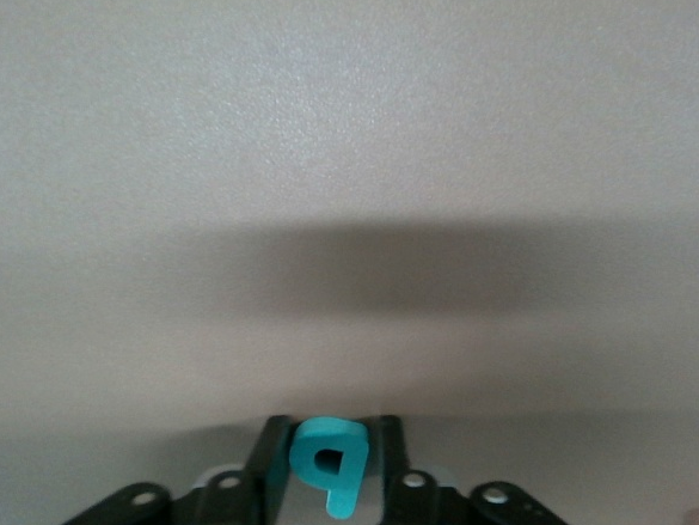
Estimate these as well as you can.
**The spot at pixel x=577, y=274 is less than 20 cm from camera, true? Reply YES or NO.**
YES

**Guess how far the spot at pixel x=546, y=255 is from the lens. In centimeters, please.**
14.3 cm

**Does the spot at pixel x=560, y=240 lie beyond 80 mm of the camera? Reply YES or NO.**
YES

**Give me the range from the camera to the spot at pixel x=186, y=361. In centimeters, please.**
15.3 cm

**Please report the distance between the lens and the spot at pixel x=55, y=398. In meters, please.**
0.157 m

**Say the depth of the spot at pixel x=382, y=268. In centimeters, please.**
14.6 cm

